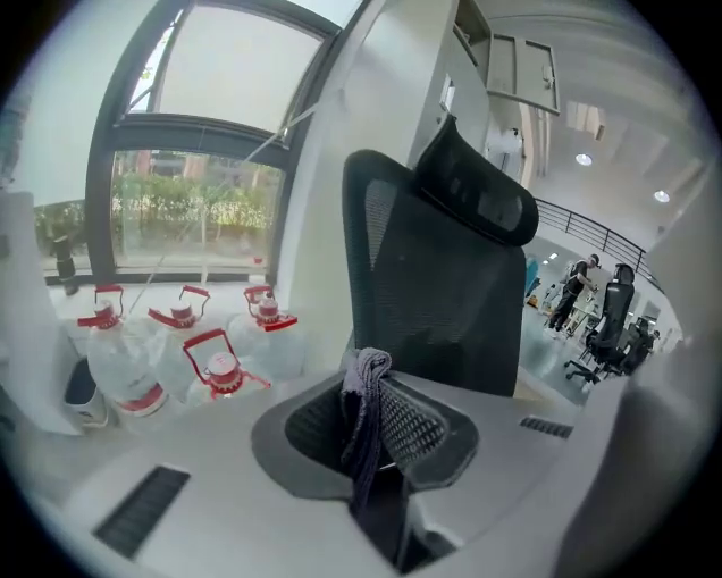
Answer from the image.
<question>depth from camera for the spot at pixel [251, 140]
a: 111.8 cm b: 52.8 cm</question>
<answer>b</answer>
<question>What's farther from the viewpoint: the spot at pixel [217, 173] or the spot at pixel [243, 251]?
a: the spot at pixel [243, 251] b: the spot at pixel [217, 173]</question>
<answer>a</answer>
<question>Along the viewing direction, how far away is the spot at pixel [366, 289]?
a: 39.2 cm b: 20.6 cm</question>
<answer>b</answer>
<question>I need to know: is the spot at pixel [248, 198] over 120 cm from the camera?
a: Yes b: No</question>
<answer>b</answer>
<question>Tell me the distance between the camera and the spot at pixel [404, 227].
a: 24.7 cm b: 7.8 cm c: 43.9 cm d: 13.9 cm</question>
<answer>a</answer>
